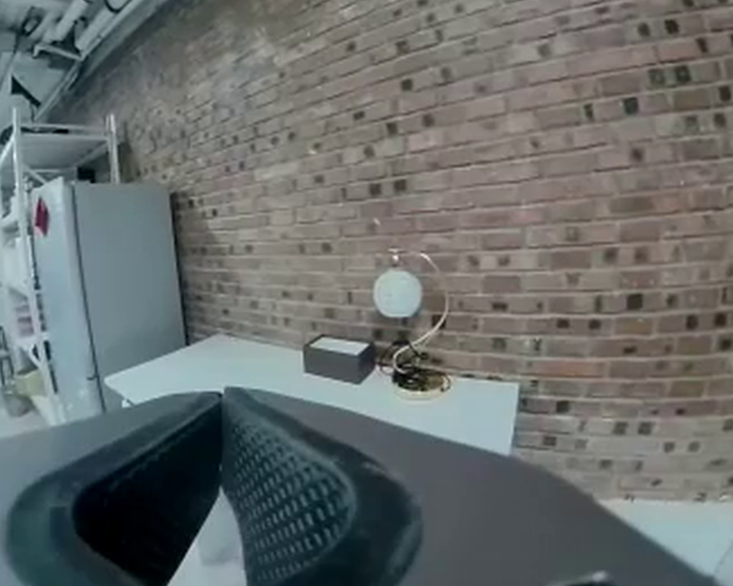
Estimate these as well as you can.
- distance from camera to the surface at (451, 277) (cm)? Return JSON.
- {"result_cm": 105.5}
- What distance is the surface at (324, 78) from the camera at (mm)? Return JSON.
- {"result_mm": 1022}
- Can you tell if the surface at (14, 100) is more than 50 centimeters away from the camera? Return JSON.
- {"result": true}
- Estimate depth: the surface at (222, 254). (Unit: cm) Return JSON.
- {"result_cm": 139.5}
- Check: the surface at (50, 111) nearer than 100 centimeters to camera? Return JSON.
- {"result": false}
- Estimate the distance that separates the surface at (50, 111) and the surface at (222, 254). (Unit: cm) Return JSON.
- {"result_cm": 263.7}
